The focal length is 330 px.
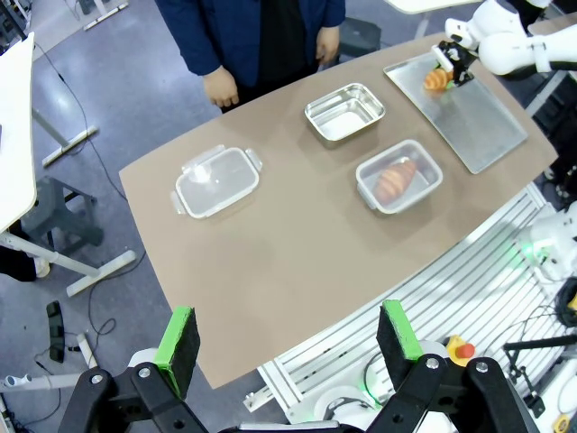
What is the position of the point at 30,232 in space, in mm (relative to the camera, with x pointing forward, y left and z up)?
(1262, 1276, -54)

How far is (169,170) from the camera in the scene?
78.6cm

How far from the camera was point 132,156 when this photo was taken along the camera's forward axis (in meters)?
1.832

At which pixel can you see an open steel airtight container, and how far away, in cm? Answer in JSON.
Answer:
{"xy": [344, 111], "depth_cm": 83.5}

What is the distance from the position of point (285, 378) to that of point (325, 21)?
100.2 centimetres

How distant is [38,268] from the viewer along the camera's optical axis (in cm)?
155.4

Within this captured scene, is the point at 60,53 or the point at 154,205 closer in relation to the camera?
the point at 154,205

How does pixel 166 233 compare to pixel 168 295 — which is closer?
pixel 168 295

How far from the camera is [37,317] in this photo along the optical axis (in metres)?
1.519

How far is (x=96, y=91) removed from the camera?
6.664ft

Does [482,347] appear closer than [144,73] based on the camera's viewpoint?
Yes

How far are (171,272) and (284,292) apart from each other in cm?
25.7

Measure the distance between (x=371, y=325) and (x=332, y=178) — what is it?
0.379 meters

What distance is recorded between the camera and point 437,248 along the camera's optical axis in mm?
703

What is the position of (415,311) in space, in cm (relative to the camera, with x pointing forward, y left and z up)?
(78.7, -33.0, -23.5)

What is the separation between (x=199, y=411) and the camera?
1.350m

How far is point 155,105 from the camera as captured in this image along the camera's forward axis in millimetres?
1953

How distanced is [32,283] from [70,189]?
0.695 m
